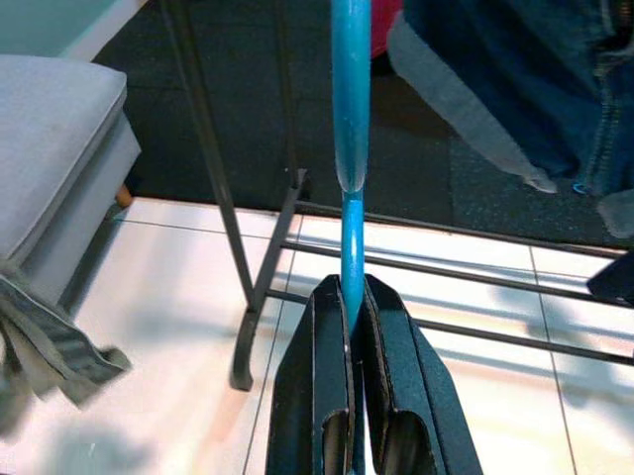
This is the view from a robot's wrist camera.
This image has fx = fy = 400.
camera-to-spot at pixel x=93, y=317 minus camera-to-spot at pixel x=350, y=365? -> The spot at pixel x=93, y=317 is 738 mm farther back.
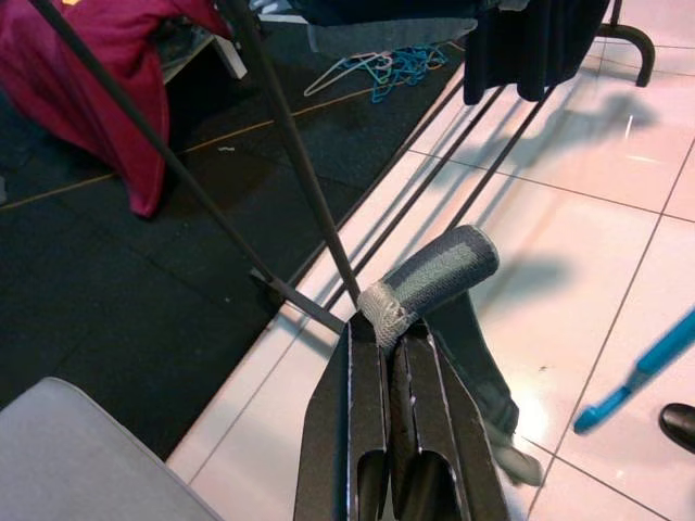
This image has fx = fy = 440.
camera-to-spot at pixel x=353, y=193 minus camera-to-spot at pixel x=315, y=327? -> The spot at pixel x=353, y=193 is 157 mm farther back.
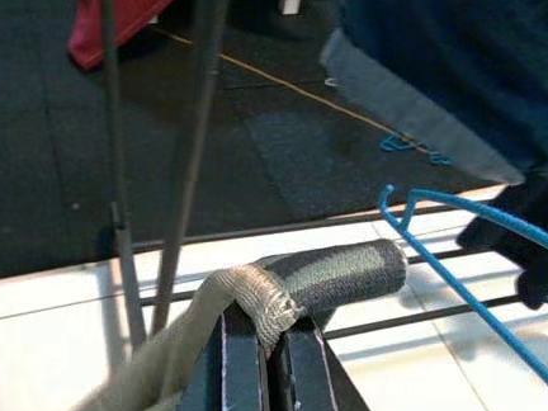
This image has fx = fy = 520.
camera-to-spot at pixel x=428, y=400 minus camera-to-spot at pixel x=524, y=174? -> The spot at pixel x=428, y=400 is 456 mm farther back.
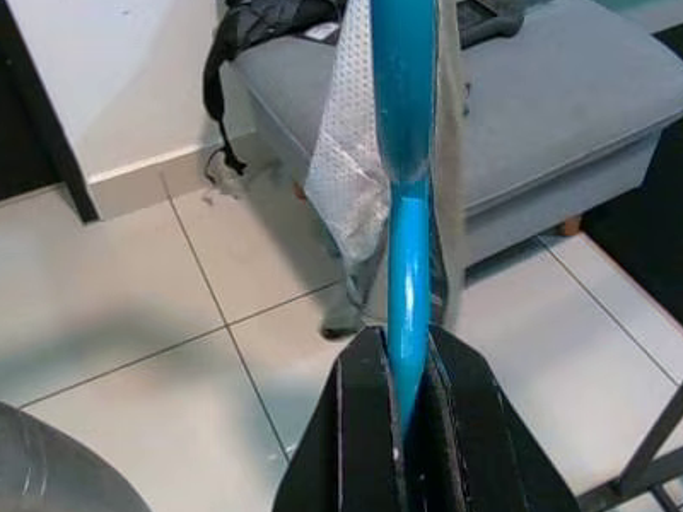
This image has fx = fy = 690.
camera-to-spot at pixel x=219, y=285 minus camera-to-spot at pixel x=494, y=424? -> The spot at pixel x=219, y=285 is 1077 mm farther back.
